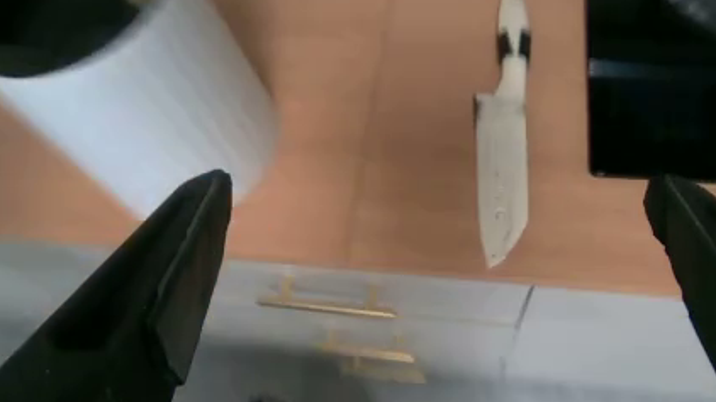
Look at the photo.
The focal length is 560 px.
Prompt: The spot at pixel <662, 44> vs the spot at pixel <145, 321>, which is nearer the lens?
Response: The spot at pixel <145, 321>

Prompt: Report the depth value at the spot at pixel <591, 100>.
Response: 47.5 cm

Prompt: Work out how far the spot at pixel <436, 150> is from the camera's viewpoint.
Response: 48.1 cm

Prompt: how far away is the spot at pixel <187, 333> from the camera in this shot
Response: 10.7 cm

Prompt: Is distance camera to the spot at pixel <458, 260> smaller than 20 cm? (yes/no)
Response: No

Prompt: How far are the spot at pixel <7, 221> and the spot at pixel <436, 150> from each other?
Response: 39.9 cm

Prompt: What's the depth to the spot at pixel <7, 221>?
Response: 53.1 cm

